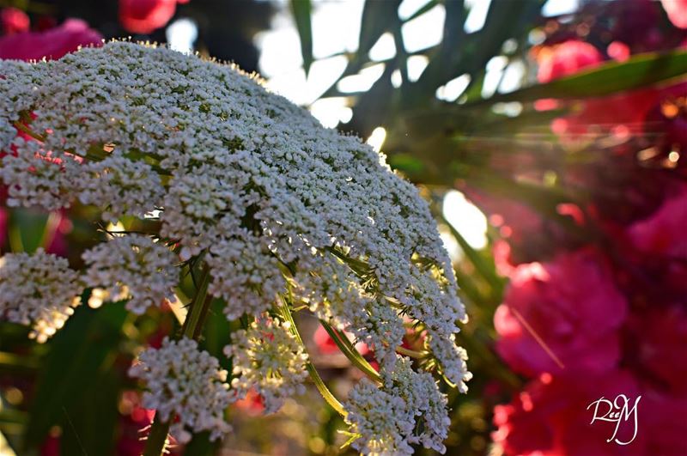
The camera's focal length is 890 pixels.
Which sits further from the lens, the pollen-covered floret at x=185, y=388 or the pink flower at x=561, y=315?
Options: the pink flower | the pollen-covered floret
the pink flower
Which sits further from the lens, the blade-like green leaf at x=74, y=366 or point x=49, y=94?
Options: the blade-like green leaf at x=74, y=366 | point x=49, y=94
the blade-like green leaf at x=74, y=366
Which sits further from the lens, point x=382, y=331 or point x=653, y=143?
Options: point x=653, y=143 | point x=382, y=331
point x=653, y=143
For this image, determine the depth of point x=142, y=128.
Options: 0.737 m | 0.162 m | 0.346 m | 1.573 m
0.162 m
